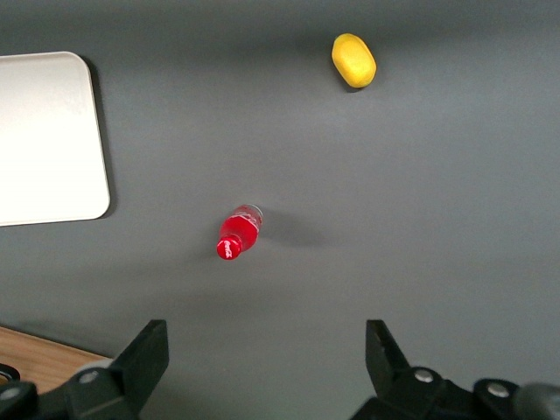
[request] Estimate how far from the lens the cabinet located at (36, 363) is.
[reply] 55.5 centimetres
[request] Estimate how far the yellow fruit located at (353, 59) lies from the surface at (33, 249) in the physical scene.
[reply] 62.5 centimetres
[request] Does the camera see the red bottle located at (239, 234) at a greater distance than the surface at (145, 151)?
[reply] no
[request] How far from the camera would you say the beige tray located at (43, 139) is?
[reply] 55.9 centimetres
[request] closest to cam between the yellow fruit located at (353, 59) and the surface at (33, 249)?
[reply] the yellow fruit located at (353, 59)
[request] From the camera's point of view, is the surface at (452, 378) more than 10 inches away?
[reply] yes
